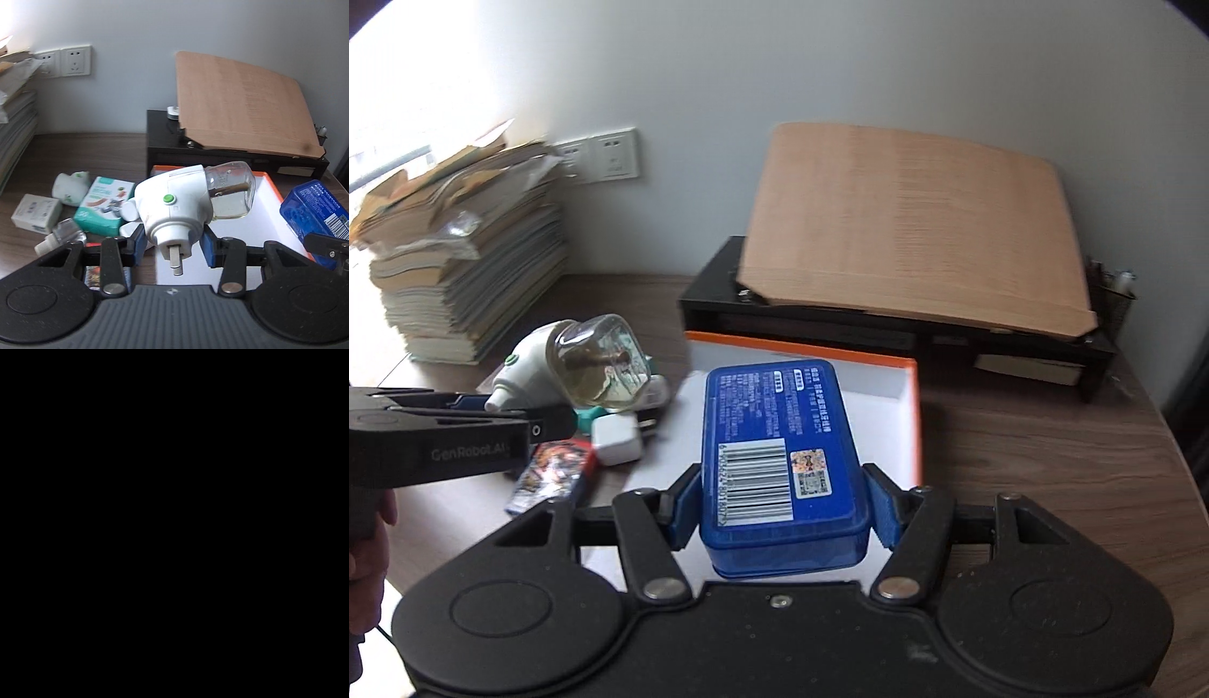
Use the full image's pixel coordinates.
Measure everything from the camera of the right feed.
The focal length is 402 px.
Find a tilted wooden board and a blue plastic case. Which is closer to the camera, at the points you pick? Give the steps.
Tilted wooden board: pixel (914, 226), depth ≈ 38.9 cm
Blue plastic case: pixel (777, 452), depth ≈ 12.9 cm
Comparison: 12.9 < 38.9
Closer to the camera: blue plastic case
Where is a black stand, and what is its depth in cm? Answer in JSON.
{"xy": [1021, 344], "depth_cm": 34.6}
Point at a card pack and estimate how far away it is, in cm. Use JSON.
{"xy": [557, 472], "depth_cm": 29.4}
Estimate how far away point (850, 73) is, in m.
0.40
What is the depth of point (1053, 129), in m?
0.37
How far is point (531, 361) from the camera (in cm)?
18.0
